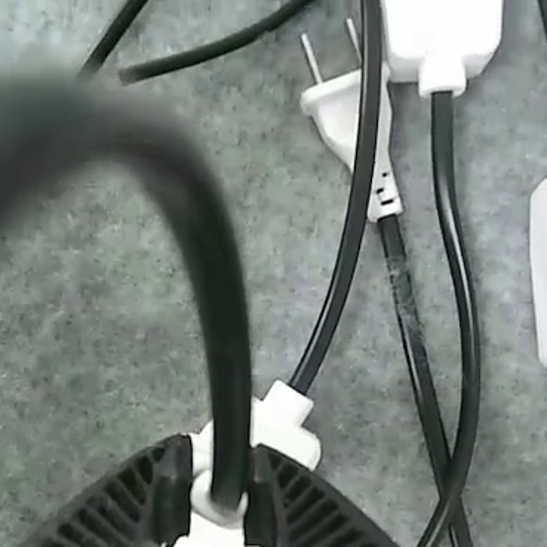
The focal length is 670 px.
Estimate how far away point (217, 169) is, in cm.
21.0
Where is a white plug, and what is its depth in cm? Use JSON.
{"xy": [443, 39], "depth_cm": 18.2}
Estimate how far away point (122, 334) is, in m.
0.20
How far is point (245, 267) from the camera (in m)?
0.20
